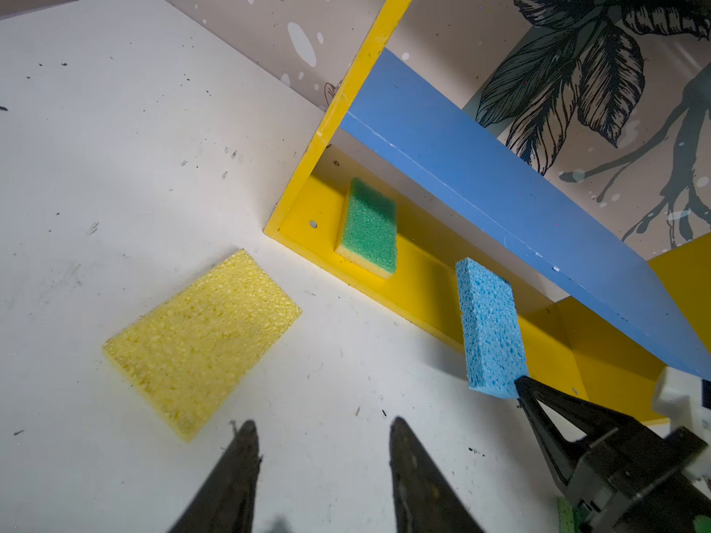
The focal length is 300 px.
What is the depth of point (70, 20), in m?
0.33
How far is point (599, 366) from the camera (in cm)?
43.1
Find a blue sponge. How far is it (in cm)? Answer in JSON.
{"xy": [489, 313], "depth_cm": 29.7}
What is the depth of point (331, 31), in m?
0.47
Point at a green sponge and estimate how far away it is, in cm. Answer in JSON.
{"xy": [367, 226], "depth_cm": 34.6}
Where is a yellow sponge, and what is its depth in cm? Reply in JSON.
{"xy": [186, 352], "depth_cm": 20.0}
